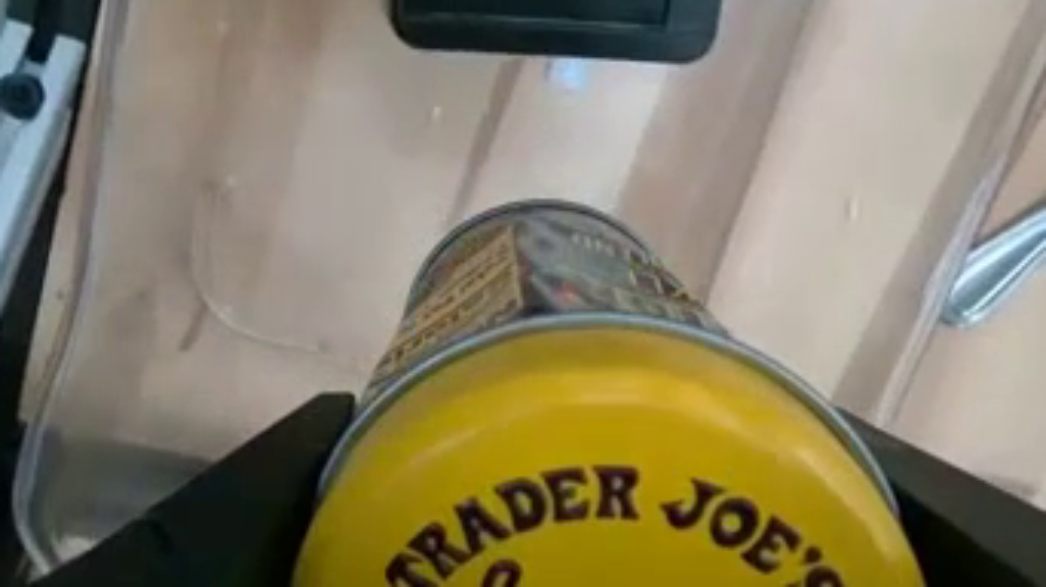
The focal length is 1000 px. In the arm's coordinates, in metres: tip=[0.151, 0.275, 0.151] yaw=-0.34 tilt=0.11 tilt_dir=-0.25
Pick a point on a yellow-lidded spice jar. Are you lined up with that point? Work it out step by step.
Yellow-lidded spice jar: at (610, 521)
Spot straight below the gripper: (580, 443)
Gap right in the image ≈ -0.006 m (measured parallel to the ground, though from here the point appears right of the landing spot)
Gap up in the image ≈ 0.017 m (measured parallel to the ground, though from here the point appears below the landing spot)
Image right, in the arm's axes = (cos(yaw), sin(yaw)) = (cos(-0.34), sin(-0.34)) = (0.943, -0.333)
Image up, in the arm's axes = (-sin(yaw), cos(yaw)) = (0.333, 0.943)
Move = gap right × image right + gap up × image up = -0.006 × (0.943, -0.333) + 0.017 × (0.333, 0.943) = (0.000, 0.018) m
Target = tip + move = (0.151, 0.275) + (0.000, 0.018) = (0.151, 0.293) m
Distance to move = √(0.000² + 0.018²) = 0.018 m
Lined up (within 0.02 m)? 0.018 < 0.02, so yes
